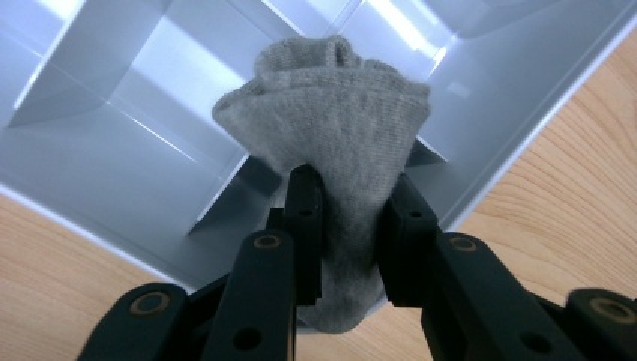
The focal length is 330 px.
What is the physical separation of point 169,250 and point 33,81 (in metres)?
0.063

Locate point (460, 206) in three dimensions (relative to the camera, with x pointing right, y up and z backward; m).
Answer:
(0.046, -0.009, -0.105)

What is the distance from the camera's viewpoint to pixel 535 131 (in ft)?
0.320

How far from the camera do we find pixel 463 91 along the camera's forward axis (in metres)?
0.143

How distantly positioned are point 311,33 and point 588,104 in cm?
16.3

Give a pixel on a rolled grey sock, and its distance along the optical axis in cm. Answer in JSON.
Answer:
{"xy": [338, 113], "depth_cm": 8.0}

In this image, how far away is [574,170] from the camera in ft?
0.644

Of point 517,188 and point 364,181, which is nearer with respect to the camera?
point 364,181

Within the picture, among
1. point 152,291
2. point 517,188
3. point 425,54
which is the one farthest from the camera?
point 517,188

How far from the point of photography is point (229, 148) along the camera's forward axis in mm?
161

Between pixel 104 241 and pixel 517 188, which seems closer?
pixel 104 241

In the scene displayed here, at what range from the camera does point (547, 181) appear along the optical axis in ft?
0.641

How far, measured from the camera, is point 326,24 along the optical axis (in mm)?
152

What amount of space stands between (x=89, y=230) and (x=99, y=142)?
5.0 cm

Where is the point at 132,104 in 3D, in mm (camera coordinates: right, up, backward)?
(-85, 35, -150)

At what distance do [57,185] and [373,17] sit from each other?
142 millimetres

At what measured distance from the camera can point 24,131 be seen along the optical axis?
0.101 meters

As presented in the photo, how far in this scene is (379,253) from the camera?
0.089 meters
